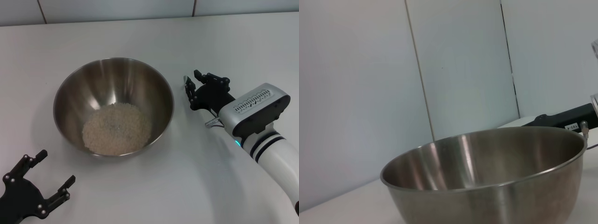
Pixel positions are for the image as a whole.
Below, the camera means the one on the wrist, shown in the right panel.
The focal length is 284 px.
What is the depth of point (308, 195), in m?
0.510
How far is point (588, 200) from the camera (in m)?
0.339
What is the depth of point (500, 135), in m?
0.376
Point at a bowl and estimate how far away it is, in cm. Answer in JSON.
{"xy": [486, 187], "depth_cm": 19.9}
